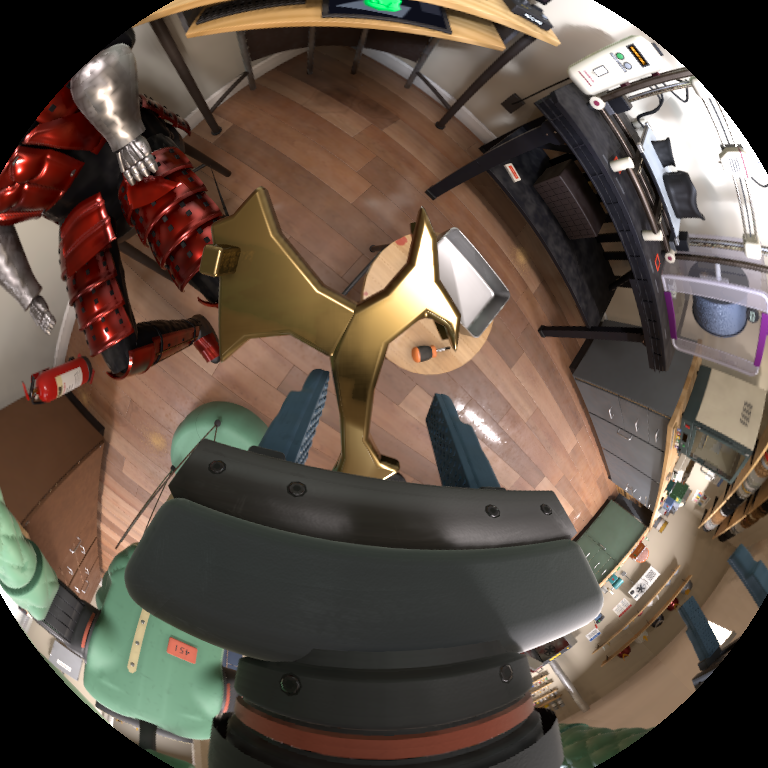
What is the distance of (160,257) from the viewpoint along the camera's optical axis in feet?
1.10

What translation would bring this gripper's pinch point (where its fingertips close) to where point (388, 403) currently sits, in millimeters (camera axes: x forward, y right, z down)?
(1120, 24, 87)

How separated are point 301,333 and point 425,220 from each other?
79 millimetres

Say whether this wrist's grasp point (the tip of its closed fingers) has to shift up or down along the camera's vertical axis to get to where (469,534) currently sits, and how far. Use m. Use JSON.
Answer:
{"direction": "down", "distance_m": 0.028}

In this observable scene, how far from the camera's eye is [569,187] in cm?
60.7

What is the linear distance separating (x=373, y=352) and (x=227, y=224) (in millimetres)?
100

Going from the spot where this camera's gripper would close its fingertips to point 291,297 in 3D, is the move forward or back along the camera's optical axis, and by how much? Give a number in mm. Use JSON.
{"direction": "back", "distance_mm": 37}

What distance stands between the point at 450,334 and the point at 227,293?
115 millimetres

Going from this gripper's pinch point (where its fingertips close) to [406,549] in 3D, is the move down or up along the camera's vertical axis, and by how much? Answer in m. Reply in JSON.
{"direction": "down", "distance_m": 0.028}

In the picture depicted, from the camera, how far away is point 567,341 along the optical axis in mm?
1464

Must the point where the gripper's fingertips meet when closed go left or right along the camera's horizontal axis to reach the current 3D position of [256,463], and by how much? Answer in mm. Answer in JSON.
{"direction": "left", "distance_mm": 29}

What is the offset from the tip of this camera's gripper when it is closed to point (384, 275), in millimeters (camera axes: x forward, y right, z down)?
(345, 3, -225)

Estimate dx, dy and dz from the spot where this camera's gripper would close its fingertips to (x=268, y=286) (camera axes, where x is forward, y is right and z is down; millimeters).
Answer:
(-41, -53, -54)

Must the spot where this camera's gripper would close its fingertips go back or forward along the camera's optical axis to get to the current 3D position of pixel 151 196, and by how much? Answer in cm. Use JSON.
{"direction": "forward", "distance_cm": 9.8}

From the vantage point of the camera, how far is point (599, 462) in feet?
6.95

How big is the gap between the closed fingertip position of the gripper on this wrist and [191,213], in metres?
0.50

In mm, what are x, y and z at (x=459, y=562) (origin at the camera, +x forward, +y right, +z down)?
(45, 16, 38)

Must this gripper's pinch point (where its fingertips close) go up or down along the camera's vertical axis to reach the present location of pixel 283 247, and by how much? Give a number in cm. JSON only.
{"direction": "up", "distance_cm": 7.1}

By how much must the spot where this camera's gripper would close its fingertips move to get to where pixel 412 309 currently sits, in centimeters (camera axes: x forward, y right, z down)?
(-3.4, 1.6, -4.2)

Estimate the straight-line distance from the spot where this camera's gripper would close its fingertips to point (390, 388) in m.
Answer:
1.10
